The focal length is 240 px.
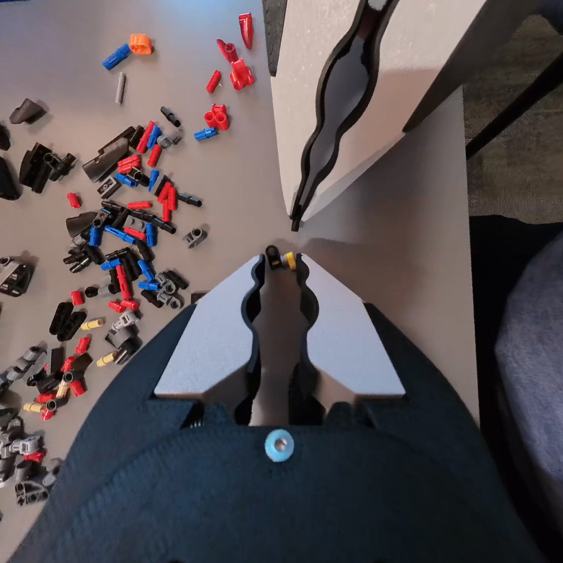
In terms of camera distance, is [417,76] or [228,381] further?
[417,76]

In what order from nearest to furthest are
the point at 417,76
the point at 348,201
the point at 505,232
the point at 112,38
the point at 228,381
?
the point at 228,381, the point at 417,76, the point at 348,201, the point at 112,38, the point at 505,232

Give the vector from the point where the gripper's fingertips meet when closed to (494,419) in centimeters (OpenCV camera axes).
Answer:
(16.4, 12.2, 3.0)

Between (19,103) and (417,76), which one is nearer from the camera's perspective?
(417,76)

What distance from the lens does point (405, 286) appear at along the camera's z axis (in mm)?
148

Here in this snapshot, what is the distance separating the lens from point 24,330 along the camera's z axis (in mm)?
167

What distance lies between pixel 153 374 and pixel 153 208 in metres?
0.137

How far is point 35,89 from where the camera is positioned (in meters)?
0.183

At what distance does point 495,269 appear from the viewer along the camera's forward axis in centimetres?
23.3

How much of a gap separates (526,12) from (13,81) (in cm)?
31.7

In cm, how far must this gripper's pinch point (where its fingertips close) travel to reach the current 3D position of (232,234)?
3.8

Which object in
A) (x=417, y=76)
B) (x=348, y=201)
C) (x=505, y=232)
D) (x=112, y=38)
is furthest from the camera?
(x=505, y=232)

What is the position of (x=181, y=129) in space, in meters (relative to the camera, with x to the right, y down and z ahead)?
(-0.072, -0.109, 0.170)

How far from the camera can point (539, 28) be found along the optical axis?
2.976 feet

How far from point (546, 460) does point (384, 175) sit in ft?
0.683

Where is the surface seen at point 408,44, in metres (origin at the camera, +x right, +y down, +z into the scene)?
(0.044, -0.083, 0.083)

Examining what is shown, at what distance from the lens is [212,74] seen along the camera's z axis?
0.171 meters

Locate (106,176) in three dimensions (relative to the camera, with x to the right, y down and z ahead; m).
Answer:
(-0.128, -0.076, 0.172)

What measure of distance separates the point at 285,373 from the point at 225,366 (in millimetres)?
89

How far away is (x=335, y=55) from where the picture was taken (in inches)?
3.47

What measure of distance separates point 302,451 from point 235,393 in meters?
0.028

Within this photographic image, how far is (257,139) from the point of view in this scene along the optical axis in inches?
6.48

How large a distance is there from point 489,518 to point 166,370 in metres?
0.078

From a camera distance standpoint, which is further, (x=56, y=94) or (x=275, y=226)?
(x=56, y=94)

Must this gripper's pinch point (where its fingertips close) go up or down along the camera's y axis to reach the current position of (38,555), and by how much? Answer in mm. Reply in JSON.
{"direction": "down", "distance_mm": 61}

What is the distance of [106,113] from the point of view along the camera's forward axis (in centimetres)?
17.6

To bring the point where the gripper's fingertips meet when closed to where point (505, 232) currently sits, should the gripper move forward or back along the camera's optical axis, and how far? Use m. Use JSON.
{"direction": "forward", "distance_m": 0.116}
